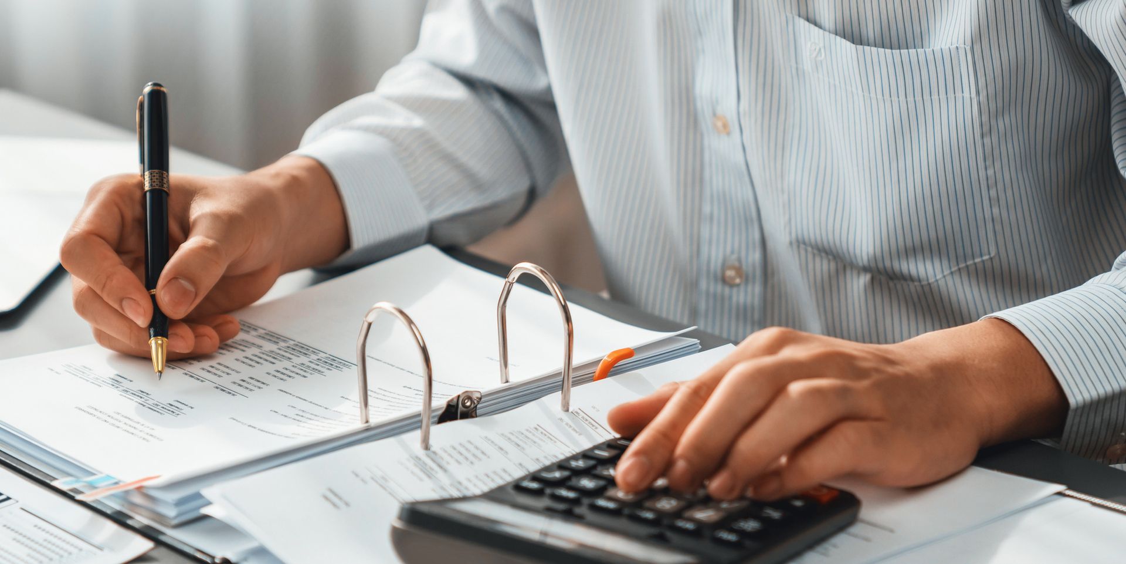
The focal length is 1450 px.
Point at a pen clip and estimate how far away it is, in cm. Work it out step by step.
Position in the image: (141, 134)
Opposite edges: (141, 95), (142, 176)
Apparent size = √((142 − 141)² + (176 − 95)²) = 81 px
Physical size ≈ 3.7 cm
Distance = focal length × physical size ÷ apparent size = 1450 × 3.7 ÷ 81 = 66.2 cm
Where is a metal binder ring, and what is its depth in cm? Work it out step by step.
Position in the image: (562, 313)
Opposite edges: (517, 264), (563, 410)
Apparent size = √((563 − 517)² + (410 − 264)²) = 153 px
Physical size ≈ 5.9 cm
Distance = focal length × physical size ÷ apparent size = 1450 × 5.9 ÷ 153 = 55.9 cm
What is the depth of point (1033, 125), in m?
0.69
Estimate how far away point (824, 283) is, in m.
0.76
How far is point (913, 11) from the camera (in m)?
0.70
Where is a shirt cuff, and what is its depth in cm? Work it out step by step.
Position in the image: (370, 195)
Opposite edges: (339, 131), (397, 252)
Apparent size = √((397 − 339)² + (252 − 131)²) = 134 px
Physical size ≈ 7.2 cm
Distance = focal length × physical size ÷ apparent size = 1450 × 7.2 ÷ 134 = 77.9 cm
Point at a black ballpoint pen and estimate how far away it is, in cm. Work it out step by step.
Position in the image: (155, 206)
Opposite edges: (153, 82), (158, 377)
Apparent size = √((158 − 153)² + (377 − 82)²) = 295 px
Physical size ≈ 13.4 cm
Distance = focal length × physical size ÷ apparent size = 1450 × 13.4 ÷ 295 = 65.9 cm
